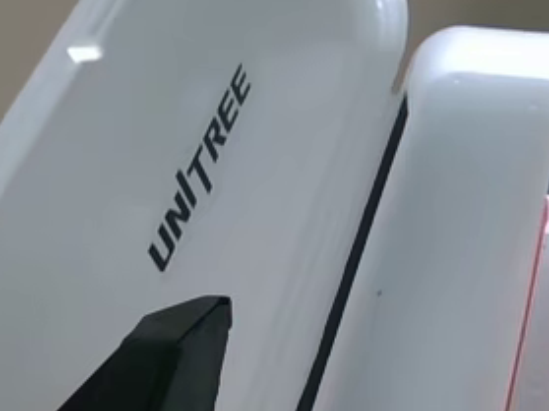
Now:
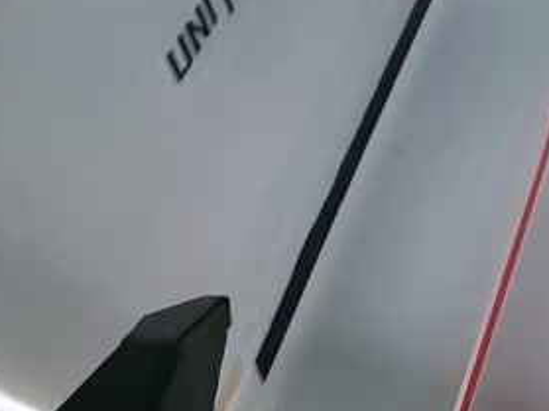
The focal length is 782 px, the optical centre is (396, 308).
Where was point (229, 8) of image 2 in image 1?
[206, 188]
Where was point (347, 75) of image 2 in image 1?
[324, 228]
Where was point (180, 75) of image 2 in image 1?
[162, 266]
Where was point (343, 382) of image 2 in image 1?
out of view
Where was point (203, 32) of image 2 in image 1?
[183, 217]
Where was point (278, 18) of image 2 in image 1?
[254, 185]
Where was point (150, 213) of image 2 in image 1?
out of view
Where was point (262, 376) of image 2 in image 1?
out of view
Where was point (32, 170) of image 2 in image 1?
[21, 401]
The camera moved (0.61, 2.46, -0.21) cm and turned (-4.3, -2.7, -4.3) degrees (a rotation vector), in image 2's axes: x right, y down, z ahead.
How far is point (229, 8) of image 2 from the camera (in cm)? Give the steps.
Same point in image 1: (206, 188)
Lens distortion: small
Corrected for the turn = (206, 188) rotated by (4.3, 2.7, 4.3) degrees = (254, 116)
Shift in y = 116 − 8 = 108 px
Pixels from centre = 116 − 308 = -192 px
Depth = (focal length × move down − pixels from centre × move ahead) ÷ shift = (782 × 2.46 − (-192) × (-0.21)) ÷ 108 = (1923.72 − 40.32) ÷ 108 = 1883.4 ÷ 108 = 17.4 cm
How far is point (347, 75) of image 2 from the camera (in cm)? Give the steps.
Same point in image 1: (324, 228)
Lens distortion: small
Corrected for the turn = (324, 228) rotated by (4.3, 2.7, 4.3) degrees = (369, 165)
Shift in y = 165 − 75 = 90 px
Pixels from centre = 165 − 308 = -143 px
Depth = (focal length × move down − pixels from centre × move ahead) ÷ shift = (782 × 2.46 − (-143) × (-0.21)) ÷ 90 = (1923.72 − 30.03) ÷ 90 = 1893.69 ÷ 90 = 21.0 cm
